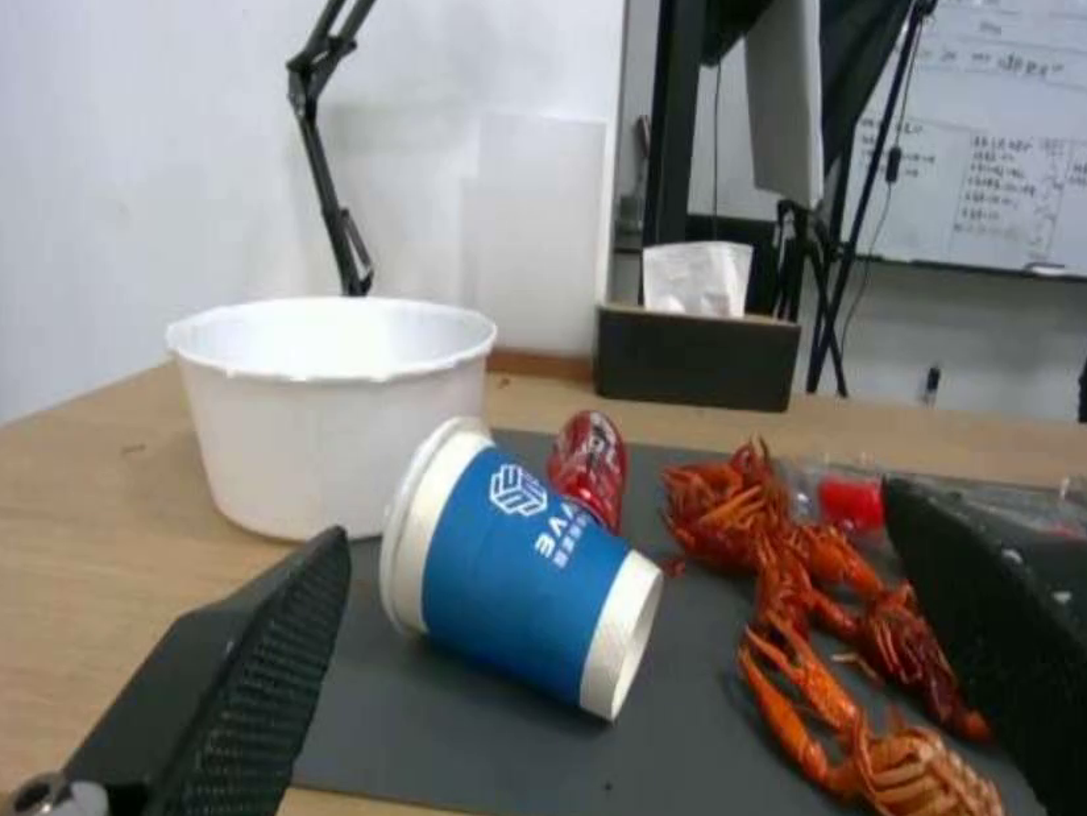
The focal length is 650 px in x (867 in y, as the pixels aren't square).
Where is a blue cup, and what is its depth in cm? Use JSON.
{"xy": [519, 570], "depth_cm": 28.2}
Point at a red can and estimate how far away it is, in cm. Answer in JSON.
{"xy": [589, 464], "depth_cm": 37.3}
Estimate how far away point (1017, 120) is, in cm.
220.7
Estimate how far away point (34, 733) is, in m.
0.272
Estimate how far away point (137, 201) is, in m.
0.841
